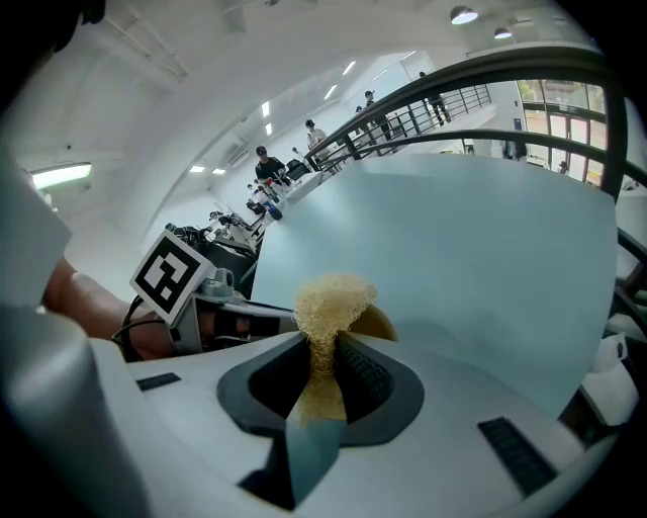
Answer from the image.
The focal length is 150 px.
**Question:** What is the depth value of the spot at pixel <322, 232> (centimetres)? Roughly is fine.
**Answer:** 47 centimetres.

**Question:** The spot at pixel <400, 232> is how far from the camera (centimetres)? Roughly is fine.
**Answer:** 28 centimetres.

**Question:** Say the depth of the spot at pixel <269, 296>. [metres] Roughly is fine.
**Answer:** 0.40 metres.

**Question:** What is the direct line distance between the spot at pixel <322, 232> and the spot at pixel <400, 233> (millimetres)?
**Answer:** 248 millimetres.

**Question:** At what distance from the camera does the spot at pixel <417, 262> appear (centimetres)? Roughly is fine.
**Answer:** 22 centimetres.

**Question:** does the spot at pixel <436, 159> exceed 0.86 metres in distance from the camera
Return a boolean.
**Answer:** False

